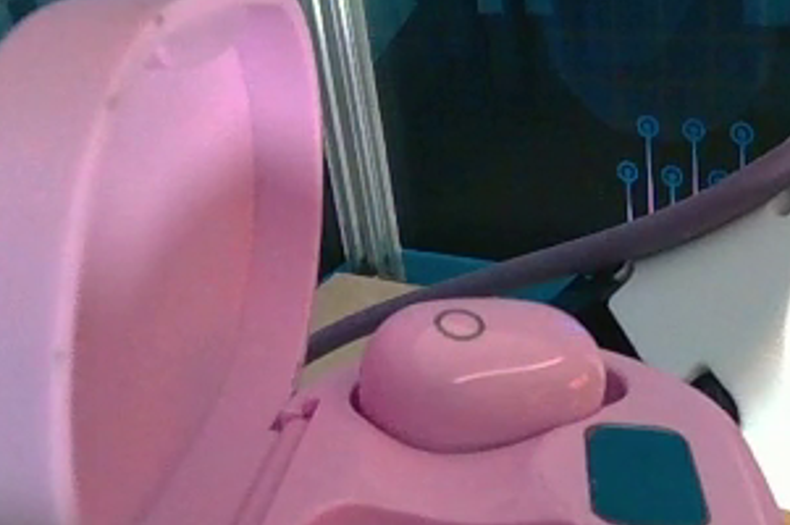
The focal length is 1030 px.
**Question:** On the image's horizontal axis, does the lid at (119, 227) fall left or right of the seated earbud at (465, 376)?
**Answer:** left

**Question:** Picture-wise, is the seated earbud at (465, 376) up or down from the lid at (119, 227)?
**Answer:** down

